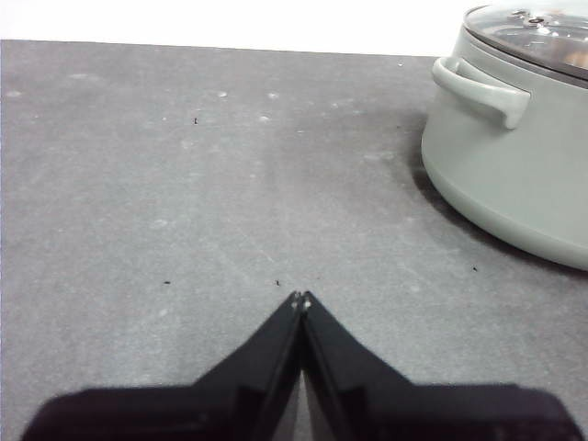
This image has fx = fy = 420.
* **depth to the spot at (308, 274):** 0.292 metres
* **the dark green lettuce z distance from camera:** not in view
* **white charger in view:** false
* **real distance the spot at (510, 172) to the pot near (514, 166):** 0.005 metres
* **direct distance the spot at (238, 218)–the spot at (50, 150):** 0.202 metres
